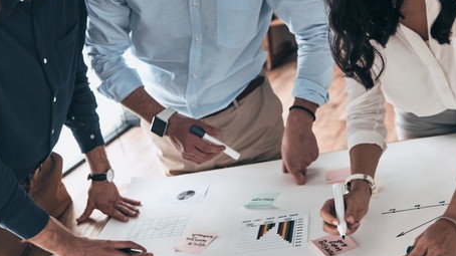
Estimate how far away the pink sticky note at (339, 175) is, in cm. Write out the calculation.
Edge pixels: (325, 177), (349, 173)
Physical size ≈ 6.3 cm
Size in pixels = sqrt((349 - 325)^2 + (177 - 173)^2) = 24 px
Focal length ≈ 590 px
Distance = focal length * physical size / size in pixels = 590 * 6.3 / 24 = 154.9 cm
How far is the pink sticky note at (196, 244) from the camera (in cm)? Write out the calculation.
Edge pixels: (175, 250), (217, 235)
Physical size ≈ 10.3 cm
Size in pixels = sqrt((217 - 175)^2 + (250 - 235)^2) = 45 px
Distance = focal length * physical size / size in pixels = 590 * 10.3 / 45 = 135.0 cm
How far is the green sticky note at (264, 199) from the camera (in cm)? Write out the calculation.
Edge pixels: (244, 204), (275, 203)
Physical size ≈ 7.9 cm
Size in pixels = sqrt((275 - 244)^2 + (204 - 203)^2) = 31 px
Distance = focal length * physical size / size in pixels = 590 * 7.9 / 31 = 150.4 cm
